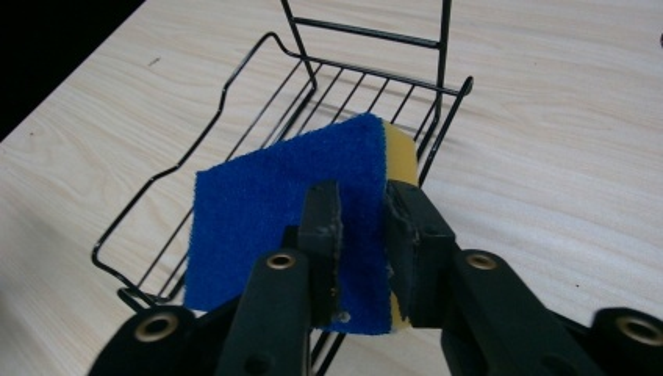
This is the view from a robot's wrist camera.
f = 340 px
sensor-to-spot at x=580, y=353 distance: 0.05 meters.
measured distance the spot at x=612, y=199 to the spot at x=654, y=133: 0.05 meters.
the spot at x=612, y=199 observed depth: 0.18 meters.
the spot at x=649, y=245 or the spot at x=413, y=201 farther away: The spot at x=649, y=245.
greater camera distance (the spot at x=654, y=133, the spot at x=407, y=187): The spot at x=654, y=133.
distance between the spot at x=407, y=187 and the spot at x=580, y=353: 0.06 meters.
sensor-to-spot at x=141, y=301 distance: 0.21 meters.
